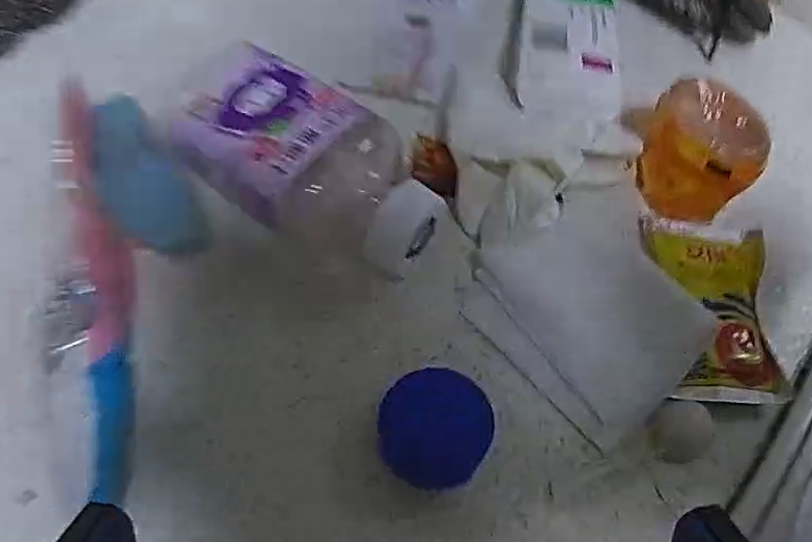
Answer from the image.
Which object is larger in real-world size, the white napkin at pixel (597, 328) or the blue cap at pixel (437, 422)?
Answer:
The white napkin.
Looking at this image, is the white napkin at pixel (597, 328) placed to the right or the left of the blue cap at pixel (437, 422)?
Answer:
Right.
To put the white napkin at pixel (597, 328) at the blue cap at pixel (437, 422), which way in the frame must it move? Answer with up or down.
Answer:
Down.
